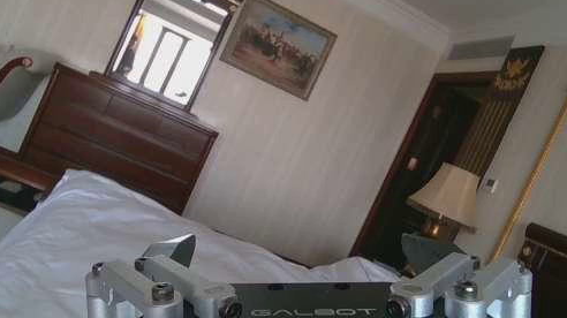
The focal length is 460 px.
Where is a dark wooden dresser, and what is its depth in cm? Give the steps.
Pixel: (118, 135)
Edge pixels: (39, 107), (199, 176)
Span in the image = sqrt((199 - 39)^2 + (176 - 107)^2) = 174 px
Real span: about 109.5 cm
Distance = focal length * real span / span in the image = 460 * 109.5 / 174 = 289.5 cm
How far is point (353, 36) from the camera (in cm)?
363.4
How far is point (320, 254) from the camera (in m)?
3.804
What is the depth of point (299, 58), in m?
3.566
